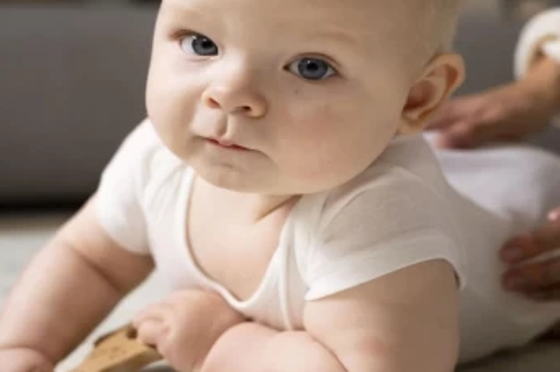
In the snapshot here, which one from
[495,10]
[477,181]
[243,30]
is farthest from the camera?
[495,10]

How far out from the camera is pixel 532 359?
796 mm

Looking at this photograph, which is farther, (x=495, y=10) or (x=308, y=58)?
(x=495, y=10)

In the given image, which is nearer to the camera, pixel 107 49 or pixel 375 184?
pixel 375 184

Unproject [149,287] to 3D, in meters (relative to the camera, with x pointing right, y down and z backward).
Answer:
(-0.12, 0.09, -1.07)

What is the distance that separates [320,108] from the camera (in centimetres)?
58

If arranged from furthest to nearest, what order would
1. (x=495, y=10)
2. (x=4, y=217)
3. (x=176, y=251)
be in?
1. (x=495, y=10)
2. (x=4, y=217)
3. (x=176, y=251)

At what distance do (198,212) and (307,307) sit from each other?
11cm

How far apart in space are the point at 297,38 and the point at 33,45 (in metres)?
1.12

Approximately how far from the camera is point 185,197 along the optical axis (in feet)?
2.34

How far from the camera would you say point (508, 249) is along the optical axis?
774 millimetres

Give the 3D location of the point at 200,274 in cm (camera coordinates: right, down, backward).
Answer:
(-5, 5, -71)

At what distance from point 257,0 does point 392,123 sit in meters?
0.10

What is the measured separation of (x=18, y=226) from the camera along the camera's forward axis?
150 cm

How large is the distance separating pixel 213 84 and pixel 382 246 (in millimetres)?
126

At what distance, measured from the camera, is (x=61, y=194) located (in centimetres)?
167

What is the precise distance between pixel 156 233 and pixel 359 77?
0.68ft

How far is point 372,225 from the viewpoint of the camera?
62 centimetres

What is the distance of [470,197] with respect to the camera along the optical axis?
829mm

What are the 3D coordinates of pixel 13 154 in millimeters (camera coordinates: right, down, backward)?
(-372, -44, -1619)

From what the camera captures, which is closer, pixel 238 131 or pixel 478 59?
pixel 238 131

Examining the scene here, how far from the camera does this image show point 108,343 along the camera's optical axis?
27.7 inches

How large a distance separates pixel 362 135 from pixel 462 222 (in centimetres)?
17
